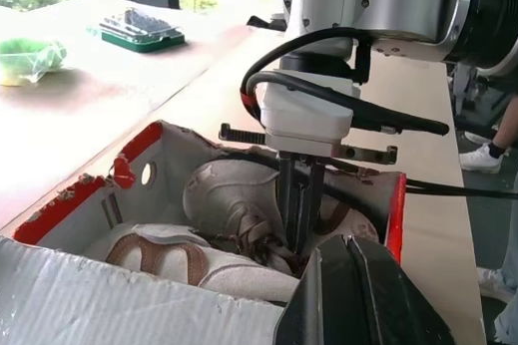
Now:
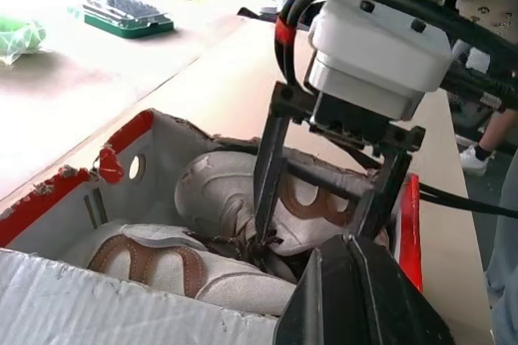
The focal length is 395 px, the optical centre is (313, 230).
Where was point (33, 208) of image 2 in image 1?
[57, 212]
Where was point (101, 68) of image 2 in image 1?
[117, 82]
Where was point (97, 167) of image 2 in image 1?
[112, 174]
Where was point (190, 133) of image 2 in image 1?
[195, 141]
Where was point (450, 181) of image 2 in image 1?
[448, 180]
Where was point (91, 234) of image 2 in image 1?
[108, 233]
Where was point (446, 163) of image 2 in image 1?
[446, 161]
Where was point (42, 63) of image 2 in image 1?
[64, 80]
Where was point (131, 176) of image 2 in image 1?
[143, 182]
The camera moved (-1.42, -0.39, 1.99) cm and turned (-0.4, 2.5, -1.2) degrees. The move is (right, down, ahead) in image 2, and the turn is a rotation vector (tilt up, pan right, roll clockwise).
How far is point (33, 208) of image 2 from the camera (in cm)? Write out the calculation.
Same point in image 1: (57, 212)
Lens distortion: small
Corrected for the turn = (57, 212) rotated by (0.4, -2.5, 1.2) degrees = (32, 203)
Shift in y = 203 - 208 = -5 px, too small to triangulate
Depth by eye ≈ 18.1 cm
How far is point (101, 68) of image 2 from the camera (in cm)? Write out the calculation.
Same point in image 1: (117, 82)
Lens distortion: small
Corrected for the turn = (117, 82) rotated by (0.4, -2.5, 1.2) degrees = (98, 71)
Shift in x = 98 - 101 = -3 px, too small to triangulate
Depth by eye ≈ 48.2 cm
